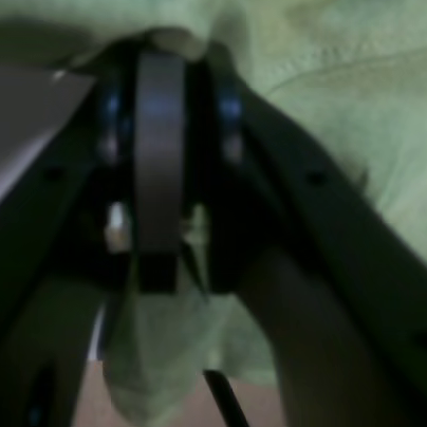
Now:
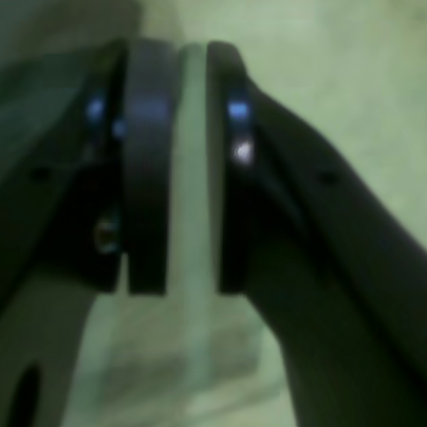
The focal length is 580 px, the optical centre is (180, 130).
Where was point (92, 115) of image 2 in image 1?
on the gripper
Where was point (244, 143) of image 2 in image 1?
on the gripper
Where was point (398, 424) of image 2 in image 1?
on the gripper
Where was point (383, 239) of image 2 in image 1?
on the gripper
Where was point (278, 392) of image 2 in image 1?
out of view
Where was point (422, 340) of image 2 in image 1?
on the gripper
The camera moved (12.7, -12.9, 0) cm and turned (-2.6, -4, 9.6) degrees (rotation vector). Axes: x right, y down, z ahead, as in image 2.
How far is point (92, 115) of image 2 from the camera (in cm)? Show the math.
Same point in image 1: it moves with the camera, so can't triangulate
Depth ≈ 9.3 cm
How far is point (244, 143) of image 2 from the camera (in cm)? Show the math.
Same point in image 1: it moves with the camera, so can't triangulate
Depth ≈ 8.7 cm
